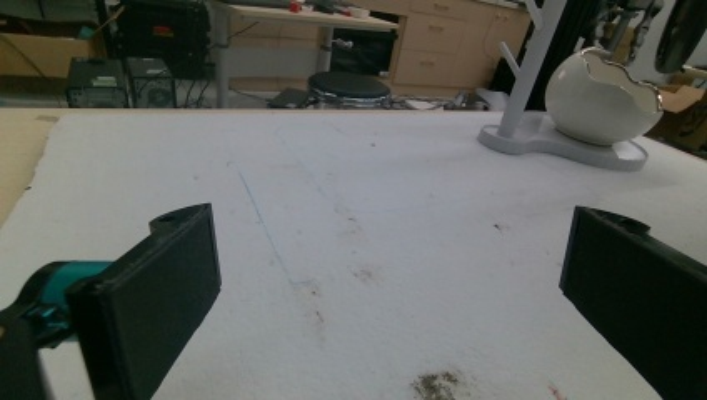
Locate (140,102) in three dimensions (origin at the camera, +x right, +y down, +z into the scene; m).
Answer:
(-0.838, -0.386, 1.416)

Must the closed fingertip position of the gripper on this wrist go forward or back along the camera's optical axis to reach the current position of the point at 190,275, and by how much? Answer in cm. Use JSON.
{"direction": "back", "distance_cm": 3.8}

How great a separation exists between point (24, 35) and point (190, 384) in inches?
104.72

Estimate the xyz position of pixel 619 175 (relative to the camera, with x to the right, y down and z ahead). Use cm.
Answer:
(33.6, -3.1, 45.4)

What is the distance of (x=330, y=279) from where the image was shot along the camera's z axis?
20.9cm

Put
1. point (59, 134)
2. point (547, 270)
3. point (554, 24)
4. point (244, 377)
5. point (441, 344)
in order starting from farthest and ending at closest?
point (554, 24)
point (59, 134)
point (547, 270)
point (441, 344)
point (244, 377)

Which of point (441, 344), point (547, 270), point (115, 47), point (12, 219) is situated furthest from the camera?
point (115, 47)

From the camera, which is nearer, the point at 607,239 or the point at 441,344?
the point at 607,239

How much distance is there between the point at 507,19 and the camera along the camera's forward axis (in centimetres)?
281.3

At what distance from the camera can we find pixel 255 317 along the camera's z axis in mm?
177

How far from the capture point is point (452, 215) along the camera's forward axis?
300 millimetres

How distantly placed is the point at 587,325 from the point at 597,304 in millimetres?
159

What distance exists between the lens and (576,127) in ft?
1.506

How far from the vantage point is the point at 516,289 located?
0.755ft

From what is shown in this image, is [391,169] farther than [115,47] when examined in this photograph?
No

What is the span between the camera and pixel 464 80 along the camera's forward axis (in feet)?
9.618

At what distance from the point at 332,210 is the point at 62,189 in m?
0.184

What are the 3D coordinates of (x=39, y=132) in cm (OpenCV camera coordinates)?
(-28.3, -6.1, 32.3)

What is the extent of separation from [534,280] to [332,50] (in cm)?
239.2

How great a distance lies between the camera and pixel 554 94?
1.541 feet

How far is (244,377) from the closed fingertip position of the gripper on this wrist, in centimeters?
9.3

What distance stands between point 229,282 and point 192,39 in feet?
7.823

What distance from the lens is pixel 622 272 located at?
7.7 centimetres

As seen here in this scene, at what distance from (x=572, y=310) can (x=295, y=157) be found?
0.253 metres

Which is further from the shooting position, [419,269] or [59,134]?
[59,134]

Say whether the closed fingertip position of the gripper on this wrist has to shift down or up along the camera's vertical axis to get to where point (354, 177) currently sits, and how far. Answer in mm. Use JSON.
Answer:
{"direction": "up", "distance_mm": 28}

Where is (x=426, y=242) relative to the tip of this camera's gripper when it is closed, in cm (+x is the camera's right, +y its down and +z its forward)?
(4.2, 2.3, 14.5)
